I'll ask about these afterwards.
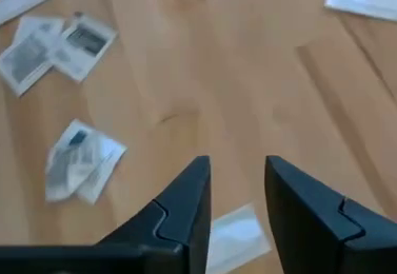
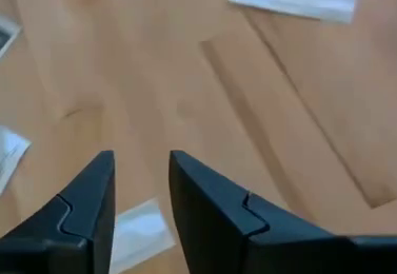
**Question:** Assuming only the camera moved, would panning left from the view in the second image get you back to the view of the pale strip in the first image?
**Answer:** Yes.

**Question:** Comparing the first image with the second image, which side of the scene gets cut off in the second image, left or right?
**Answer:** Left.

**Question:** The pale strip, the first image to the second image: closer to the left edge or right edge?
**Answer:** Left edge.

